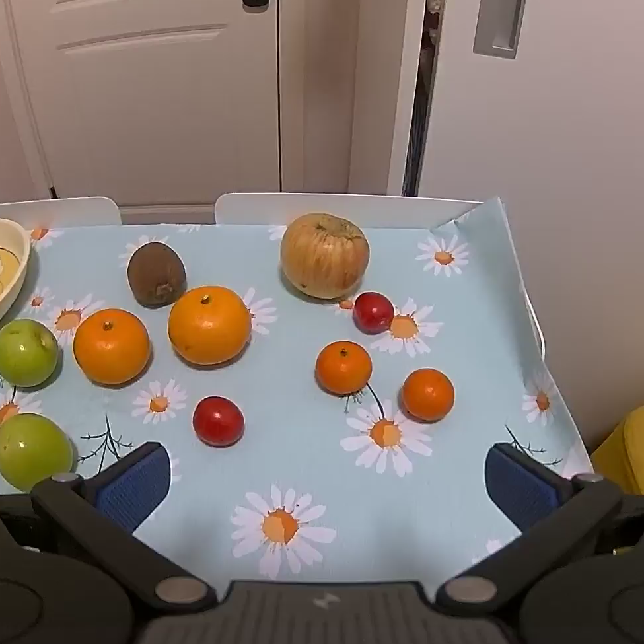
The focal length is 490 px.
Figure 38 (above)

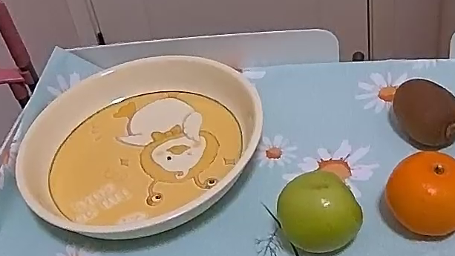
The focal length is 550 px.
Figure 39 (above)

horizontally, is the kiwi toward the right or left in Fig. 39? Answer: right
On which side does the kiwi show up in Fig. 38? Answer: left
